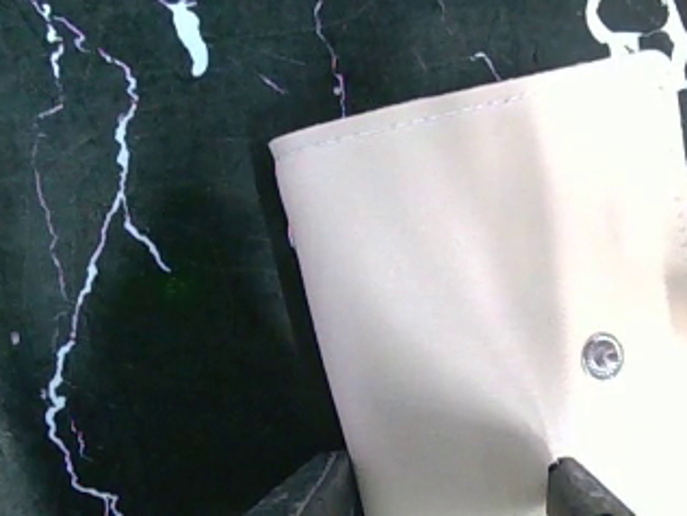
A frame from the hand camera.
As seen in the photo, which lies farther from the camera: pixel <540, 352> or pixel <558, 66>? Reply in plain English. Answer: Pixel <558, 66>, it's more distant.
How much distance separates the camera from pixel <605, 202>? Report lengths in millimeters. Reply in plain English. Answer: 148 mm from the camera.
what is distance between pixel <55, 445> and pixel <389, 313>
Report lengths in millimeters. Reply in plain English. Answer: That's roughly 56 mm.
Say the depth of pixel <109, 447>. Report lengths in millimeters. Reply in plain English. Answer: I'd say 138 mm.
